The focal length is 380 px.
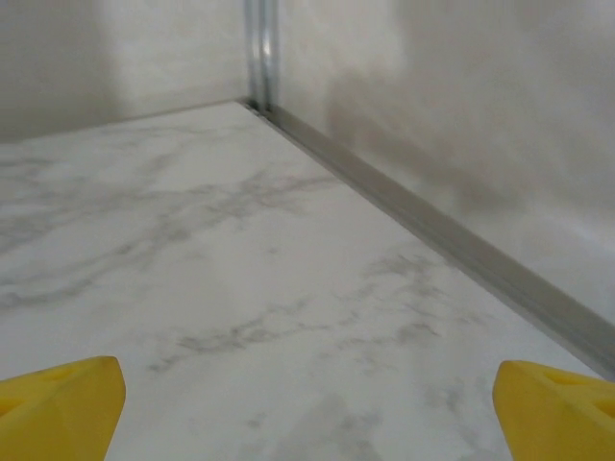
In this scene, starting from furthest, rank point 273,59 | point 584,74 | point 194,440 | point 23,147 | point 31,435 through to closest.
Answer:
point 273,59 → point 23,147 → point 584,74 → point 194,440 → point 31,435

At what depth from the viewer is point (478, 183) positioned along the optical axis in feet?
0.990

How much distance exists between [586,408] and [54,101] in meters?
0.528

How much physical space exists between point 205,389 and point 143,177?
0.231m

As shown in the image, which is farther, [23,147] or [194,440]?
[23,147]

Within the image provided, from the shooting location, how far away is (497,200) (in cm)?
29.1

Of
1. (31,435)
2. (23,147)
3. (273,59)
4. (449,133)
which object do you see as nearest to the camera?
(31,435)

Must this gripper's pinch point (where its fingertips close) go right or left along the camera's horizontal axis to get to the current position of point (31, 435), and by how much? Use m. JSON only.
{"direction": "left", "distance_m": 0.048}

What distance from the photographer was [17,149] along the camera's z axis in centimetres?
38.4

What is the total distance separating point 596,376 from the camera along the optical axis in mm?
200

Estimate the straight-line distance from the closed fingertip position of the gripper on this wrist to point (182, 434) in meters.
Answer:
0.112

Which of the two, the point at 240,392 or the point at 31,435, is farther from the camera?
the point at 240,392

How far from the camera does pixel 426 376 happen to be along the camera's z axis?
198mm

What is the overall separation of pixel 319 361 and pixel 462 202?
7.71 inches

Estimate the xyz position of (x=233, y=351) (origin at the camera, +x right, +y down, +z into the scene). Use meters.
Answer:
(-0.040, 0.065, 0.206)

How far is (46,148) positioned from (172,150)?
0.129 meters

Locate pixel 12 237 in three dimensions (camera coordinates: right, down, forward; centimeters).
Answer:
(-21.8, 0.3, 27.6)

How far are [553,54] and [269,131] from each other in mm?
288

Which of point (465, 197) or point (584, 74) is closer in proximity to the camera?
point (584, 74)

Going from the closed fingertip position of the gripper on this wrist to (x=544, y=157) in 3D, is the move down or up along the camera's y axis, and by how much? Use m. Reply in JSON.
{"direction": "up", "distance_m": 0.087}

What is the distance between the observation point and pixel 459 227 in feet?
1.080

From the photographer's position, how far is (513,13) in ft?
0.787

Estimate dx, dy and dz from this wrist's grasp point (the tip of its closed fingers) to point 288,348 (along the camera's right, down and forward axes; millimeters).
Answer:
(-11, 28, 116)

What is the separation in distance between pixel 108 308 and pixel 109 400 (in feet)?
0.516

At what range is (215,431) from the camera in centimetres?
17.3

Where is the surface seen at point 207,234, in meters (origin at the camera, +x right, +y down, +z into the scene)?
(-0.076, 0.001, 0.286)

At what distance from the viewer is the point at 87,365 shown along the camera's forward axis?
83 mm
